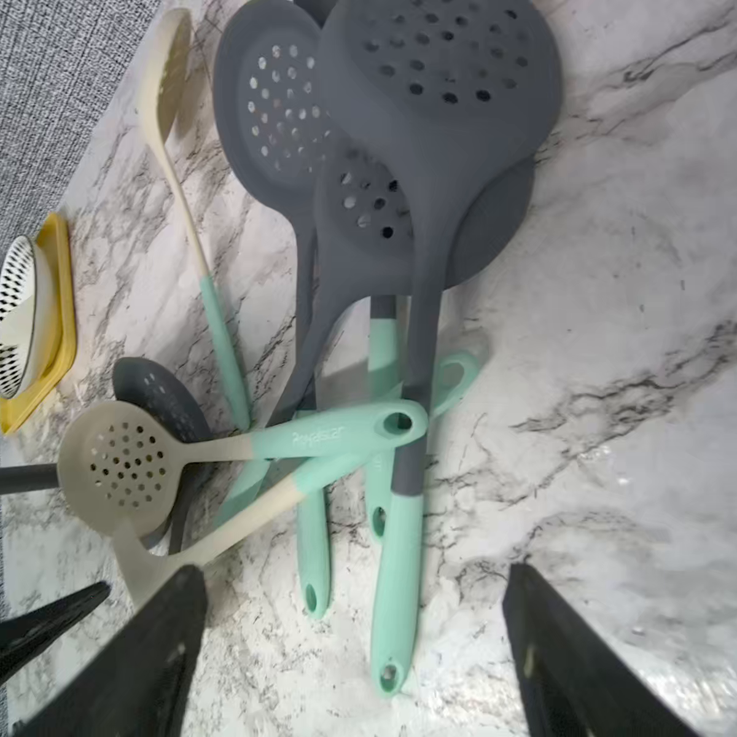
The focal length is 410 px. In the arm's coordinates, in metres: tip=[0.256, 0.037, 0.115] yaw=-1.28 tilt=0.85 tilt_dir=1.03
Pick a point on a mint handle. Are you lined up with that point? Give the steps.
Mint handle: at (390, 638)
Going straight down, the gripper lands at: (510, 510)
Error right in the image ≈ -0.056 m
Error up in the image ≈ -0.062 m
Image right, in the arm's axes = (cos(yaw), sin(yaw)) = (cos(-1.28), sin(-1.28)) = (0.287, -0.958)
Image up, in the arm's axes = (-sin(yaw), cos(yaw)) = (0.958, 0.287)
Move = error right * image right + error up * image up = -0.056 * (0.287, -0.958) + (-0.062) * (0.958, 0.287) = (-0.075, 0.036) m
Target = tip + move = (0.256, 0.037) + (-0.075, 0.036) = (0.181, 0.073) m
Distance to move = sqrt((-0.075)^2 + 0.036^2) = 0.083 m
Lined up (within 0.02 m)? 0.083 >= 0.02, so no
